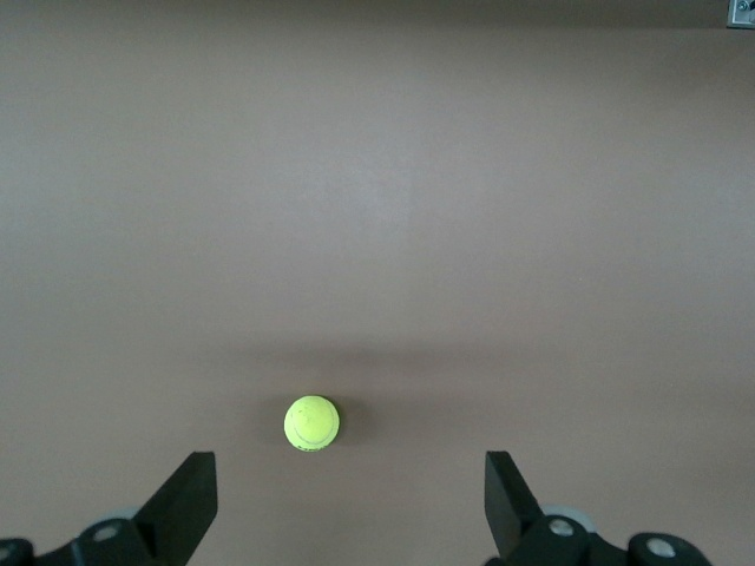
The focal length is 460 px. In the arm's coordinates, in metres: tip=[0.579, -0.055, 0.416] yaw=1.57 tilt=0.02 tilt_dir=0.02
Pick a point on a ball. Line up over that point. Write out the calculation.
Ball: pixel (310, 425)
Spot straight below the gripper: (373, 302)
Error right in the image: about -0.075 m
Error up in the image: about -0.135 m
Image right, in the arm's axes = (cos(yaw), sin(yaw)) = (cos(1.57), sin(1.57)) = (0.001, 1.000)
Image up, in the arm's axes = (-sin(yaw), cos(yaw)) = (-1.000, 0.001)
Move = error right * image right + error up * image up = -0.075 * (0.001, 1.000) + (-0.135) * (-1.000, 0.001) = (0.135, -0.075) m
New position = tip + move = (0.579, -0.055) + (0.135, -0.075) = (0.714, -0.130) m
Length of the move = sqrt(0.135^2 + (-0.075)^2) = 0.154 m
Lined up to begin with (within 0.02 m)? 0.154 >= 0.02, so no
